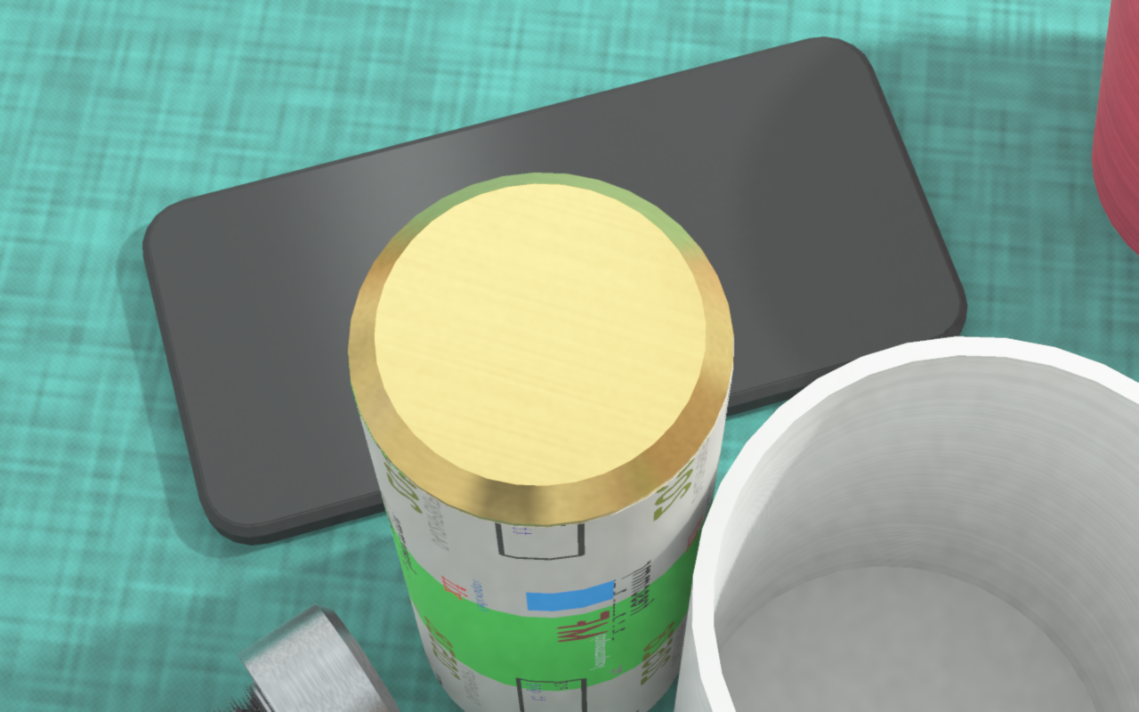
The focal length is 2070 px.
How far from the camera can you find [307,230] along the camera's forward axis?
16.87 inches

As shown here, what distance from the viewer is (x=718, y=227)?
42.8 centimetres

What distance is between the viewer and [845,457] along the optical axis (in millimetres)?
340

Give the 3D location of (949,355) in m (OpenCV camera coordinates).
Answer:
(0.057, 0.000, 0.309)

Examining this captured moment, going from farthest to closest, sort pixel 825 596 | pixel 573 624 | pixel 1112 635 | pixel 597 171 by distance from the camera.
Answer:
pixel 597 171 → pixel 825 596 → pixel 1112 635 → pixel 573 624

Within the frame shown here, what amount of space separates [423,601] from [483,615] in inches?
0.93

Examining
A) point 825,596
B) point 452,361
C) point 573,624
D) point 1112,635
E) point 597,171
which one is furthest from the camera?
point 597,171

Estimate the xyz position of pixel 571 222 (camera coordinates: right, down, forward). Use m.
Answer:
(0.000, -0.019, 0.287)

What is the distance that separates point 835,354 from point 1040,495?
7.4 cm

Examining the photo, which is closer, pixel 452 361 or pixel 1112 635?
pixel 452 361

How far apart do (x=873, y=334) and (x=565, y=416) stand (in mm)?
156

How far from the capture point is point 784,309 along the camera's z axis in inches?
16.54

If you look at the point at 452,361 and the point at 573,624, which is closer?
the point at 452,361

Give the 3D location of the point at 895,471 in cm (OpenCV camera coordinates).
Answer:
(5.6, 2.0, 35.3)

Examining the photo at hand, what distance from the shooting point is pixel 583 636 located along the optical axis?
32.3cm

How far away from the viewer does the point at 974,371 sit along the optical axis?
1.031ft

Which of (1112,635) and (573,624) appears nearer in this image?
(573,624)

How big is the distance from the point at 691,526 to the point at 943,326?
127mm

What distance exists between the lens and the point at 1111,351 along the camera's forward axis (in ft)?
1.39

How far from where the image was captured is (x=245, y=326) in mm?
420

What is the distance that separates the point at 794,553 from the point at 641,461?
11.1cm

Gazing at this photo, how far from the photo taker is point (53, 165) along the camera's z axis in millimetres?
445
